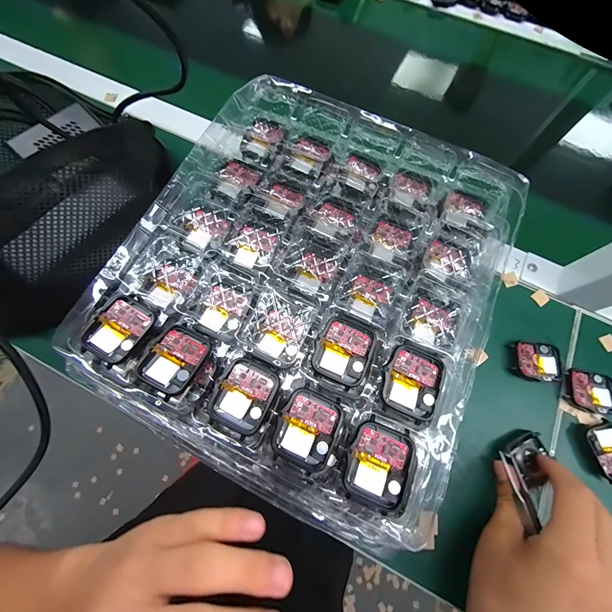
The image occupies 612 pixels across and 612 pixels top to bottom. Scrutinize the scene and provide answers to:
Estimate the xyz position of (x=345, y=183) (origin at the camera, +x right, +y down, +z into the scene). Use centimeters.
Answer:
(3.5, -10.9, 24.6)

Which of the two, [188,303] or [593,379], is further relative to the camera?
[593,379]

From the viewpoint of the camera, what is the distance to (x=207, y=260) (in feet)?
0.724

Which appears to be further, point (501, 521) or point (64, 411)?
point (64, 411)

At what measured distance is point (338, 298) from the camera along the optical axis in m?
0.208

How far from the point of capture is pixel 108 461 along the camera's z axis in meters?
0.839

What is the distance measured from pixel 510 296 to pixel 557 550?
0.219 m

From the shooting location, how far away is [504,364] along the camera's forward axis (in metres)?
0.277

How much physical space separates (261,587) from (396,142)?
32.1cm

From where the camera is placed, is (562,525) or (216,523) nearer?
(216,523)

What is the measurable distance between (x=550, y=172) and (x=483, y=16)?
32.1 cm

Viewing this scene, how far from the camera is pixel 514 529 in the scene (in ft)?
0.665

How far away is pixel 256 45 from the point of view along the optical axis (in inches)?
43.98

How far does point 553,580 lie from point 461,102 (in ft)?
7.582

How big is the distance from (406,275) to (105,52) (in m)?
1.593

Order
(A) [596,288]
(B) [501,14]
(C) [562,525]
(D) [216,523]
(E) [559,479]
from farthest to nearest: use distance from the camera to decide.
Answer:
(B) [501,14] → (A) [596,288] → (E) [559,479] → (C) [562,525] → (D) [216,523]

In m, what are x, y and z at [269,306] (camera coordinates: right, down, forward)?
(-0.028, 0.000, 0.211)

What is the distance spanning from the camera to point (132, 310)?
200 millimetres

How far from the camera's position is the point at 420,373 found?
7.37 inches

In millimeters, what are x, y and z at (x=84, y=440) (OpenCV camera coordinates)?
(-689, 419, 860)

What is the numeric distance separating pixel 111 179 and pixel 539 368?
441 mm

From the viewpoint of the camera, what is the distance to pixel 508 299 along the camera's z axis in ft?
0.991

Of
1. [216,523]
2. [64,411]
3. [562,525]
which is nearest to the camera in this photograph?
[216,523]
